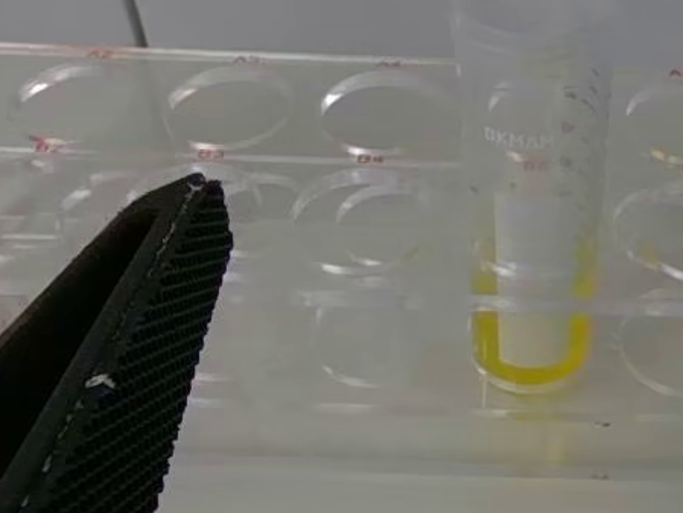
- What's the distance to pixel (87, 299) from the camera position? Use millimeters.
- 107 mm.
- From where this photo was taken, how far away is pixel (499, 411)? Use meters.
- 0.247 m.
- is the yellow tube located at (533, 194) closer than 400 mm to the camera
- Yes.
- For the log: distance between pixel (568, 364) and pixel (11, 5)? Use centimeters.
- 26.0 cm.
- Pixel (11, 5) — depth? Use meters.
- 0.381 m.
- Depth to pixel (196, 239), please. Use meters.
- 0.121 m.
